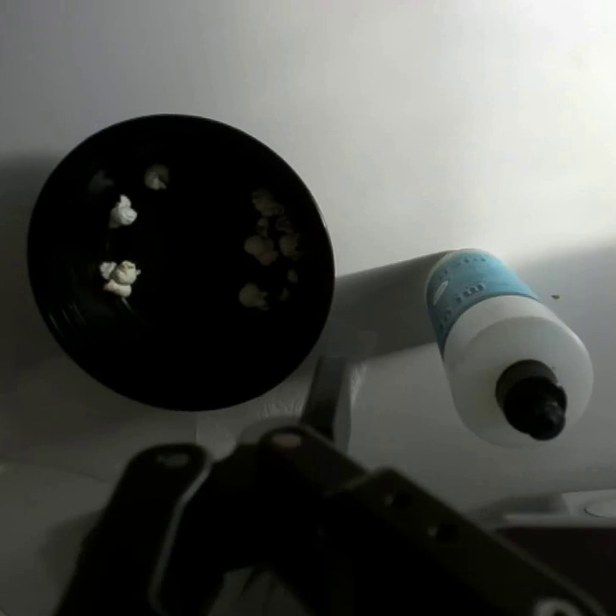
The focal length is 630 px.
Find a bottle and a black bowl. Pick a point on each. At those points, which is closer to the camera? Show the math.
Bottle: pixel (517, 360), depth ≈ 26.2 cm
Black bowl: pixel (190, 352), depth ≈ 43.3 cm
Depths: 26.2 < 43.3
Answer: bottle
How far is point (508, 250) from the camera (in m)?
0.436
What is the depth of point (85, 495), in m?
0.479
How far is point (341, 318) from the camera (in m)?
0.447
